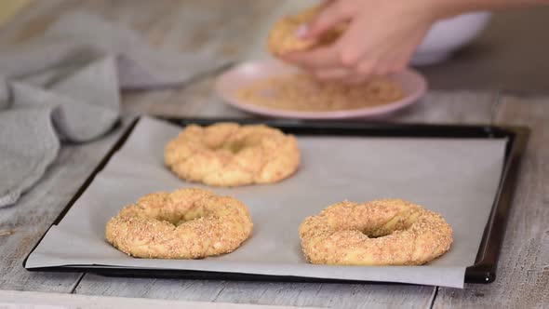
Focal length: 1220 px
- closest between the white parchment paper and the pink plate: the white parchment paper
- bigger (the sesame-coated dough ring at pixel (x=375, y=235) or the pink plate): the pink plate
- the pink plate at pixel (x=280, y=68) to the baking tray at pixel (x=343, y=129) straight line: 180 millimetres
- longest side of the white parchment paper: 363 millimetres
